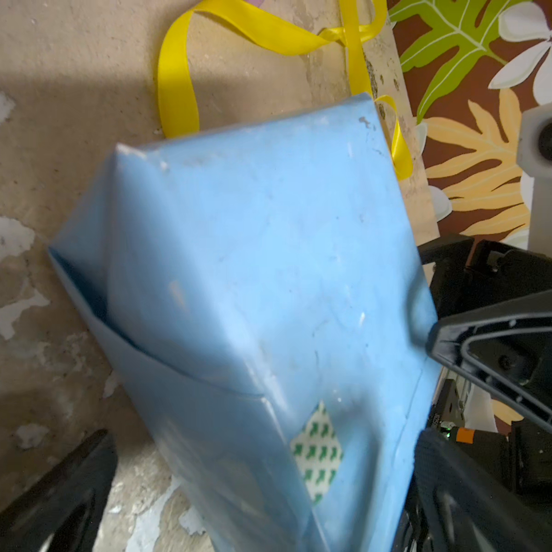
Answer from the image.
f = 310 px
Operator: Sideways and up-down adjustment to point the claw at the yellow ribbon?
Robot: left by 0.4 cm / up by 13.2 cm
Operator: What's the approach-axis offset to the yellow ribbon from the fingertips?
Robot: 19.7 cm
